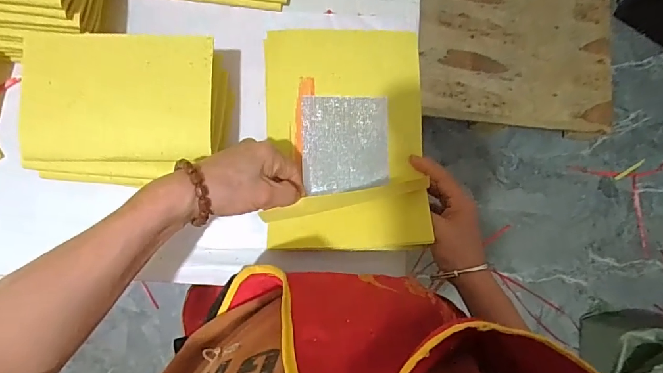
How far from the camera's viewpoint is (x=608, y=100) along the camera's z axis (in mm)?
1305

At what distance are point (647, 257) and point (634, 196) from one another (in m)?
0.217

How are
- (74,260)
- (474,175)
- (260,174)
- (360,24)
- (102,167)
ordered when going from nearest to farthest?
(74,260), (260,174), (102,167), (360,24), (474,175)

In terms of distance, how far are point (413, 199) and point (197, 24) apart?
32.0 cm

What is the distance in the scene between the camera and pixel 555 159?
1411 millimetres

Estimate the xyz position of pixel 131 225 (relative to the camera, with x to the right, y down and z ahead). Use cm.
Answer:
(-13.6, 2.7, 28.1)

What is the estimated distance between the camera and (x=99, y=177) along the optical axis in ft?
1.260

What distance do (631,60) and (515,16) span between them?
514 mm

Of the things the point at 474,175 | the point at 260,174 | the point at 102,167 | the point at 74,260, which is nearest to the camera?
the point at 74,260

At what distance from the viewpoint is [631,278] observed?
4.669 ft

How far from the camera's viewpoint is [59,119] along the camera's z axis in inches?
14.08

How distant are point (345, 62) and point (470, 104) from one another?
3.203 feet

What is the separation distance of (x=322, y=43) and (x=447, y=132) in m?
0.989

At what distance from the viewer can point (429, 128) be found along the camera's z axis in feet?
4.521

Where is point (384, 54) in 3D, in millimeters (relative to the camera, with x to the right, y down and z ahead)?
(56, -139, 436)

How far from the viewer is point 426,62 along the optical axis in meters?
1.301

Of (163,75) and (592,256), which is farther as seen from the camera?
(592,256)

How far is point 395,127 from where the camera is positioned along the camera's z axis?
43.0 cm

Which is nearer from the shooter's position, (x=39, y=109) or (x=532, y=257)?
(x=39, y=109)

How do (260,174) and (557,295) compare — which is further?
(557,295)

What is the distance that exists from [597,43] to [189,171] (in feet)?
5.013

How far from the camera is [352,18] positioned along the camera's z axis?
1.508 feet

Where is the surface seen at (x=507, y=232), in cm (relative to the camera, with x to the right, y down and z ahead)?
(60.0, 15.8, 140.5)
